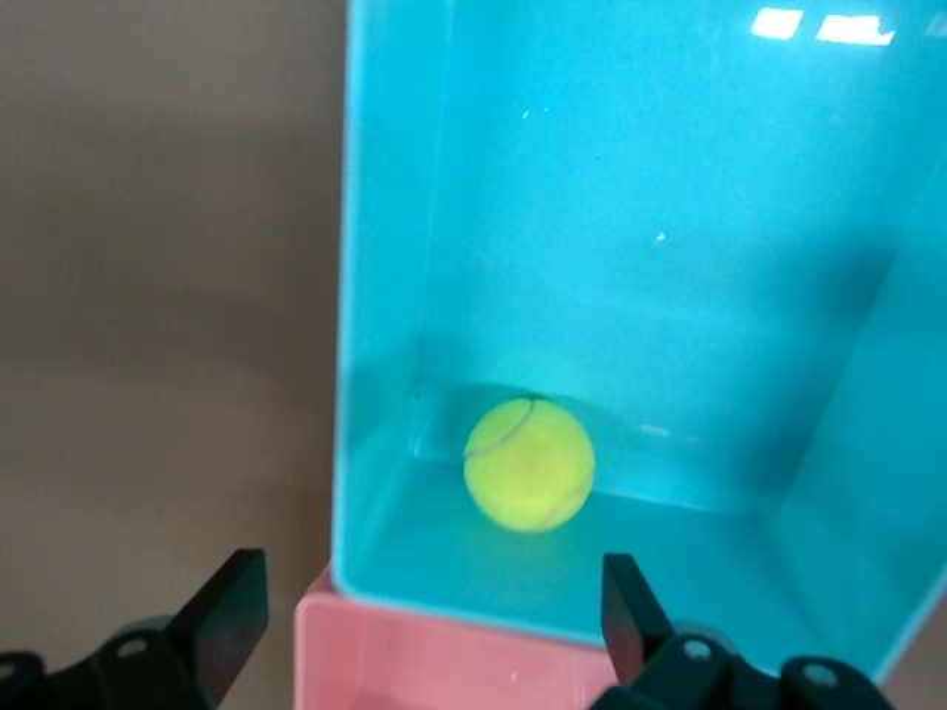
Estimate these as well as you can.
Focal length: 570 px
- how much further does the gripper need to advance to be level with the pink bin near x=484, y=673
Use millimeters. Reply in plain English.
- 229 millimeters ahead.
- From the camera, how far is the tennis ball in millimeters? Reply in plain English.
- Maybe 271 millimeters.
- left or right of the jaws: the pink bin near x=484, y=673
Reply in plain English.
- Right, as far as I can tell.
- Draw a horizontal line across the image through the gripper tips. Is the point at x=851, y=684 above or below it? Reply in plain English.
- The point at x=851, y=684 appears below the gripper tips in the image.
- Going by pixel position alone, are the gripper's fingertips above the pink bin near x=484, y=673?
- Yes.
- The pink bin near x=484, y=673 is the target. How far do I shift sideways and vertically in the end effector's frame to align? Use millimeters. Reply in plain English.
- The gripper should go 18 millimeters right and 199 millimeters down.
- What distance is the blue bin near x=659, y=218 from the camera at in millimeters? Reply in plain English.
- About 268 millimeters.
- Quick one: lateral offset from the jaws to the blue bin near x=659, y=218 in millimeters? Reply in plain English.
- Roughly 97 millimeters right.
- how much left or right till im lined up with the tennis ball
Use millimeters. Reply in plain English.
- Around 36 millimeters right.
